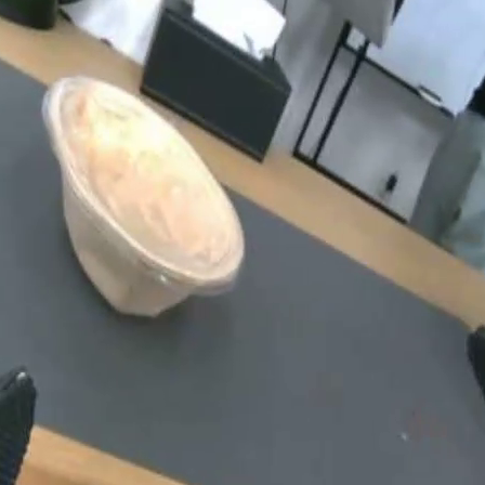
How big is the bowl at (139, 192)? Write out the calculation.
Actual size ~ 19.2 cm
Edges: (94, 78), (182, 301)
Apparent size = sqrt((182 - 94)**2 + (301 - 78)**2) = 240 px
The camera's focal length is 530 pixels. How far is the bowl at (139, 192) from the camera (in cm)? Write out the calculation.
Depth = focal length * actual size / apparent size = 530 * 19.2 / 240 = 42.4 cm
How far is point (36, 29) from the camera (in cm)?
71.1
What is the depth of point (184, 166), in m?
0.455
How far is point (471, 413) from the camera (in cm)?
54.8
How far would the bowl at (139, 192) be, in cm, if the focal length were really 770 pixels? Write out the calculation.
Depth = focal length * actual size / apparent size = 770 * 19.2 / 240 = 61.6 cm
